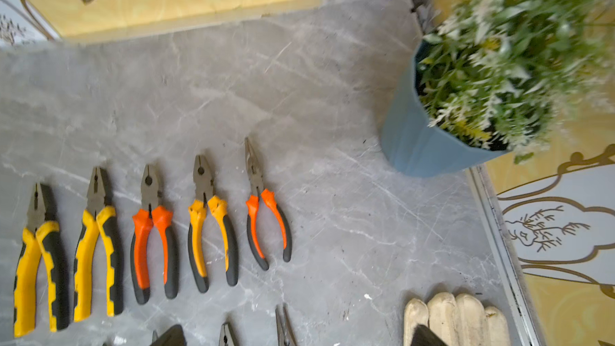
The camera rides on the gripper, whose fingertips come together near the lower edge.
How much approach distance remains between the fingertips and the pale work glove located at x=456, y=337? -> 12.6 cm or so.
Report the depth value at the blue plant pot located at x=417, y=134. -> Around 24.0 cm.
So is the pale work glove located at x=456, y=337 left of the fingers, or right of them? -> Right, no doubt.
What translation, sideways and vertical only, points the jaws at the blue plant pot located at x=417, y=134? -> It needs 12.6 cm right and 4.2 cm up.
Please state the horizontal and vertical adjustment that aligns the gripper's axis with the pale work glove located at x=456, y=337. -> The gripper should go 20.0 cm right and 17.5 cm down.
